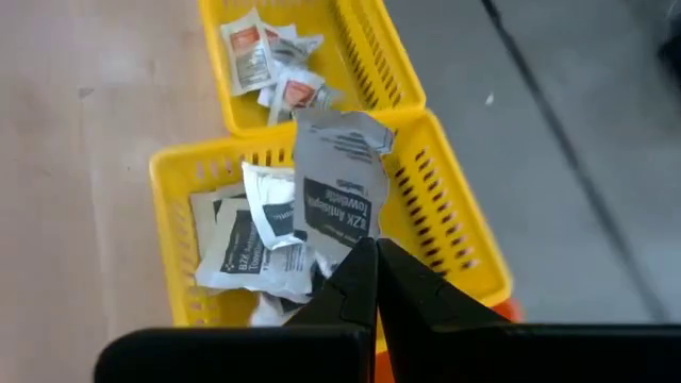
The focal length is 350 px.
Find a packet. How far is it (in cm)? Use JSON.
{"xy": [344, 139], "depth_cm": 11.8}
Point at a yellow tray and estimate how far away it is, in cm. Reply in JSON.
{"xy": [431, 217], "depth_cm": 21.1}
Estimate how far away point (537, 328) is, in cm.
3.5
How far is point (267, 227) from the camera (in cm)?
17.1
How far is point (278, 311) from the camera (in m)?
0.175
